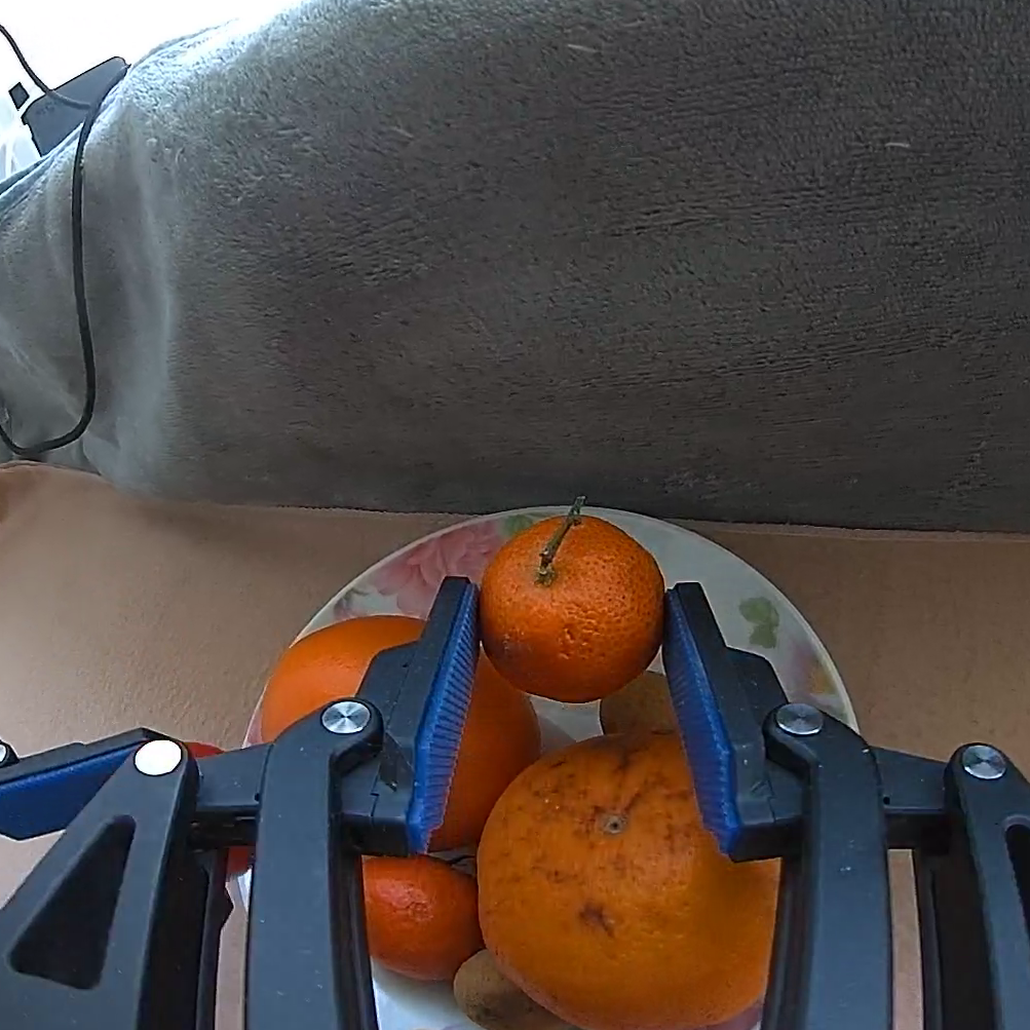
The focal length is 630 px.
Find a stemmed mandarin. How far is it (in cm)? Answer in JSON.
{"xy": [573, 612], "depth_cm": 10.5}
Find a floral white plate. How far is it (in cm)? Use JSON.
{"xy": [776, 602], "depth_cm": 15.5}
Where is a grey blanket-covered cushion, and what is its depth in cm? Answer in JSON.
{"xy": [715, 201], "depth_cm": 10.8}
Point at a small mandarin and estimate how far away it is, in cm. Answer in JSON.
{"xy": [417, 920], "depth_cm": 11.4}
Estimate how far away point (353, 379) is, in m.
0.165
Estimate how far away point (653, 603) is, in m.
0.113
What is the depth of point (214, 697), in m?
0.216
